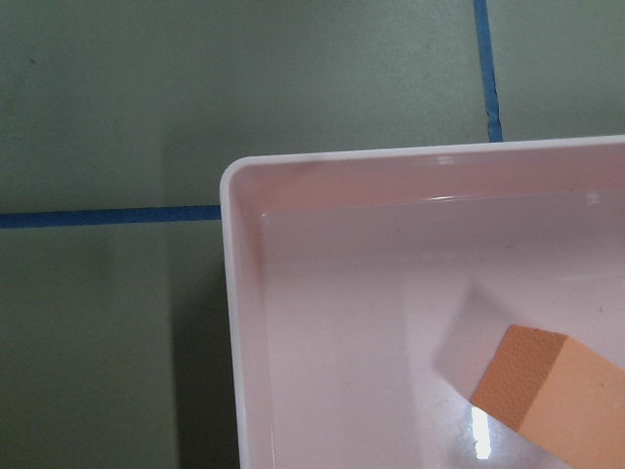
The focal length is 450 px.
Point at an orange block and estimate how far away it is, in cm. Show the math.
Location: (545, 385)
Endpoints: (538, 444), (595, 352)
Span in the image = sqrt((595 - 538)^2 + (444 - 352)^2) = 108 px
Physical span ≈ 6.0 cm
Depth = focal length * physical span / span in the image = 450 * 6.0 / 108 = 25.0 cm
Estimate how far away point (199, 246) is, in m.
0.308
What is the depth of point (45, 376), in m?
0.294
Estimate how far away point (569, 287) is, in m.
0.320
